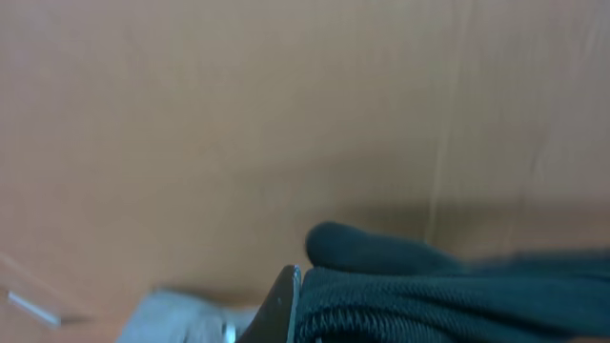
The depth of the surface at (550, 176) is 17.2 in.
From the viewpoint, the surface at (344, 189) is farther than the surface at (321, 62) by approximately 4.7 in.
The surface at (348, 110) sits 13.5 in from the camera.
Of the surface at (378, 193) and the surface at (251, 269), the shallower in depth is the surface at (378, 193).
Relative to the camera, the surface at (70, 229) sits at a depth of 18.1 in.
